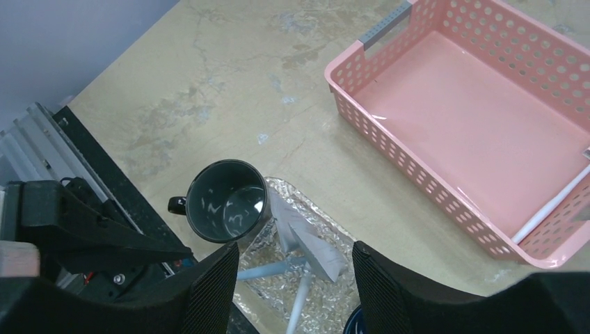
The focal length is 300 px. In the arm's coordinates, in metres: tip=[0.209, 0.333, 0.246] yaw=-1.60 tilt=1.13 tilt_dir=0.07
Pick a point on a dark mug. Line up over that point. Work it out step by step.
Dark mug: at (224, 207)
Where the gripper would land: (314, 258)
Offset right in the picture ≈ -0.138 m
Offset up in the picture ≈ 0.083 m
Picture right, in the arm's axes = (cos(yaw), sin(yaw)) = (cos(-1.60), sin(-1.60)) = (-0.029, -1.000)
Picture up, in the arm's axes = (-sin(yaw), cos(yaw)) = (1.000, -0.029)
Move = offset right * picture right + offset up * picture up = -0.138 * (-0.029, -1.000) + 0.083 * (1.000, -0.029) = (0.087, 0.136) m
New position = tip + move = (0.209, 0.333) + (0.087, 0.136) = (0.296, 0.469) m
Length of the move = sqrt(0.087^2 + 0.136^2) = 0.161 m
Lined up already (within 0.02 m)? 0.161 >= 0.02, so no
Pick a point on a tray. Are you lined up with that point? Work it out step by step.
Tray: at (465, 101)
Where the gripper would land: (314, 258)
Offset right in the picture ≈ 0.184 m
Offset up in the picture ≈ 0.208 m
Picture right, in the arm's axes = (cos(yaw), sin(yaw)) = (cos(-1.60), sin(-1.60)) = (-0.029, -1.000)
Picture up, in the arm's axes = (-sin(yaw), cos(yaw)) = (1.000, -0.029)
Move = offset right * picture right + offset up * picture up = 0.184 * (-0.029, -1.000) + 0.208 * (1.000, -0.029) = (0.203, -0.190) m
New position = tip + move = (0.209, 0.333) + (0.203, -0.190) = (0.412, 0.143) m
Length of the move = sqrt(0.203^2 + (-0.190)^2) = 0.278 m
Lined up (within 0.02 m)? 0.278 >= 0.02, so no
